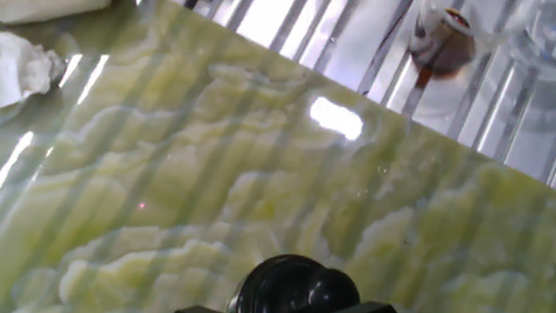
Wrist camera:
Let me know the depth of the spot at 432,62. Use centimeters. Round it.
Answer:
~41 centimeters
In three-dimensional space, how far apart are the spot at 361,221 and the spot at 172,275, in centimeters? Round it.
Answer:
~15 centimeters
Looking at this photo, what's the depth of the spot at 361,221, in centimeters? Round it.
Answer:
~40 centimeters
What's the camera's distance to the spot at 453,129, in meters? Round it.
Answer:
~0.42 meters
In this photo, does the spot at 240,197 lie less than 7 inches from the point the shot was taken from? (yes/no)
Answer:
no
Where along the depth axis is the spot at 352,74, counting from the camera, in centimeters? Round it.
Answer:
~43 centimeters
